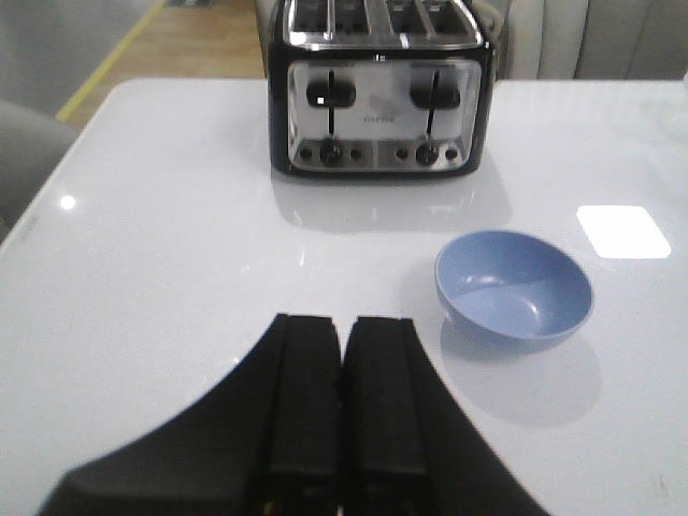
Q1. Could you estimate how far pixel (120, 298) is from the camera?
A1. It's roughly 51.7 cm from the lens.

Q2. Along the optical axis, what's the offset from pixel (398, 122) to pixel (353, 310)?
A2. Depth difference is -10.5 cm.

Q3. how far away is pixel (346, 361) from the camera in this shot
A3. The depth is 10.1 cm.

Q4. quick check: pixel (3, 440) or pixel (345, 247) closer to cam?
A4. Closer: pixel (3, 440)

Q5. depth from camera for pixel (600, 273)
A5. The depth is 55.0 cm.

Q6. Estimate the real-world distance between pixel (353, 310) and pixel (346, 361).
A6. Around 40.9 cm, point to point.

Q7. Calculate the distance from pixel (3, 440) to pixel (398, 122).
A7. Just about 48.0 cm.

